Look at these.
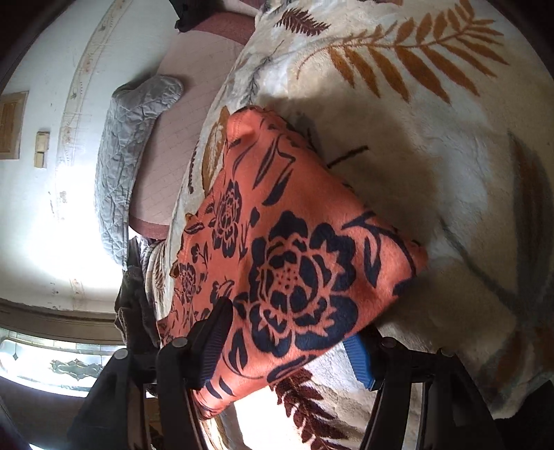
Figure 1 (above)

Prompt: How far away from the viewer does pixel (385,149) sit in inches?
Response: 3.9 inches.

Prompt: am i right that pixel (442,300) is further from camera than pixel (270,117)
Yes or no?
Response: No.

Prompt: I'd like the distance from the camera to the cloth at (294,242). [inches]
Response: 3.8 inches.

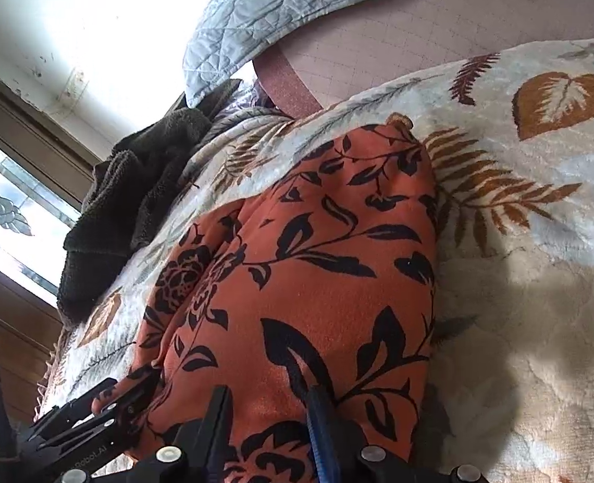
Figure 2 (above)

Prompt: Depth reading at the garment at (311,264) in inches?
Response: 6.4 inches.

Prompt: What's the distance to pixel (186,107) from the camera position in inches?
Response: 26.3 inches.

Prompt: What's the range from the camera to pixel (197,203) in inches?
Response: 20.5 inches.

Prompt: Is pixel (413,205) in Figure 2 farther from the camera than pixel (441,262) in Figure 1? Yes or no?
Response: Yes.

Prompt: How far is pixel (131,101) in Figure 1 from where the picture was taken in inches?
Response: 13.9 inches.

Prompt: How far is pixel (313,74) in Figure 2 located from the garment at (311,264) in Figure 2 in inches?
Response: 19.3 inches.

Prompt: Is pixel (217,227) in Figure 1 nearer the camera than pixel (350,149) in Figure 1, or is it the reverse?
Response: Pixel (350,149) in Figure 1.

